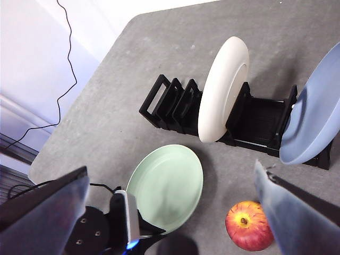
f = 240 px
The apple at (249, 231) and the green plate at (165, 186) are 0.225 metres apart.
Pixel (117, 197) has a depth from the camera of 0.343 metres.
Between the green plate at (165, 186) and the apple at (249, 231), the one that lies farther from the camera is the green plate.
